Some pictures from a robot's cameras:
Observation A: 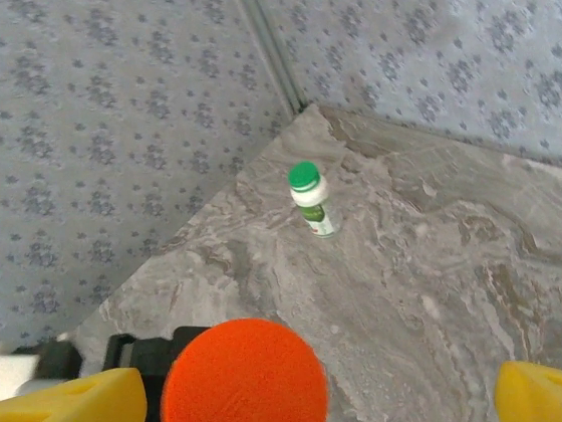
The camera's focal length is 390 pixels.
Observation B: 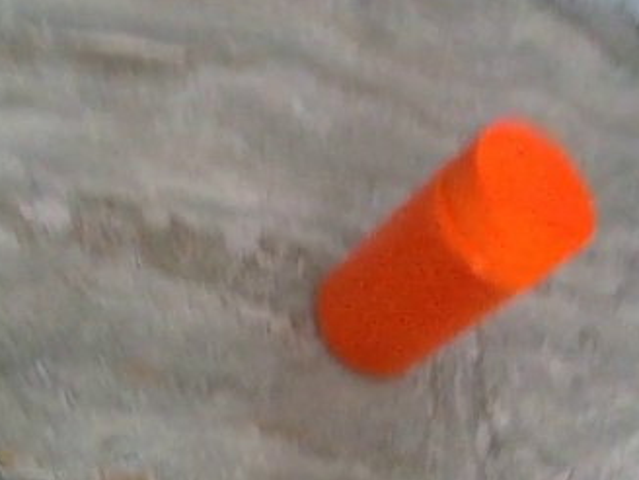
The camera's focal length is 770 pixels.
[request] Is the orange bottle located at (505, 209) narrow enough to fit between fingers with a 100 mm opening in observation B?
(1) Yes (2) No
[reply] 1
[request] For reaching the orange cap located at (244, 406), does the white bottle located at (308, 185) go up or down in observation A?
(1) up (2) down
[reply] 2
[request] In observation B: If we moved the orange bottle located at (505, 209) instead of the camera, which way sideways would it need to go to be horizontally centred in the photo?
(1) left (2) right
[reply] 1
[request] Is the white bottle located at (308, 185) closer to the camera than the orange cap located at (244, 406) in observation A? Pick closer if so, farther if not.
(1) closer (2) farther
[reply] 2
